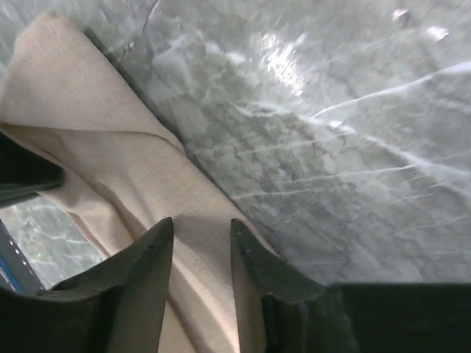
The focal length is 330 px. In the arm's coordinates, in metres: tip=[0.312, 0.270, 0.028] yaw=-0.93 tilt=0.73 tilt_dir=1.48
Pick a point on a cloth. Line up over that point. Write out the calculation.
Cloth: pixel (66, 105)
Going straight down, the gripper lands at: (209, 220)
Offset right in the image ~ -0.079 m
Offset up in the image ~ 0.049 m
Image right, in the arm's axes = (cos(yaw), sin(yaw)) = (cos(-0.93), sin(-0.93)) = (0.598, -0.802)
Image up, in the arm's axes = (-sin(yaw), cos(yaw)) = (0.802, 0.598)
Move = offset right * image right + offset up * image up = -0.079 * (0.598, -0.802) + 0.049 * (0.802, 0.598) = (-0.008, 0.093) m
Goal = tip + move = (0.312, 0.270) + (-0.008, 0.093) = (0.304, 0.363) m
Length of the move = sqrt((-0.008)**2 + 0.093**2) = 0.093 m
Lined up to begin with (within 0.02 m)? 0.093 >= 0.02, so no
